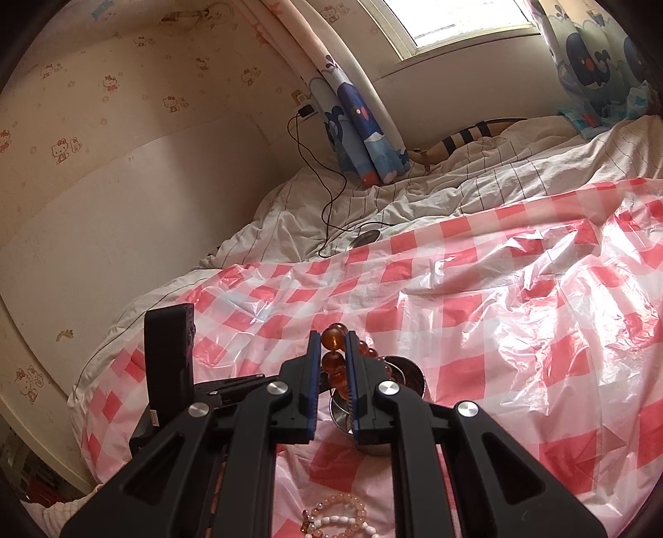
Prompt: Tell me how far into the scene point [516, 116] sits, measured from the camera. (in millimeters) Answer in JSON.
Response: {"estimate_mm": 606}

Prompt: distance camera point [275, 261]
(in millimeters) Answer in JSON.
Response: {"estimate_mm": 744}

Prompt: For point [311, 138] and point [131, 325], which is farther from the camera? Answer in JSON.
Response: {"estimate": "point [311, 138]"}

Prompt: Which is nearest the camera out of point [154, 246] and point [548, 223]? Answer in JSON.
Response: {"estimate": "point [548, 223]"}

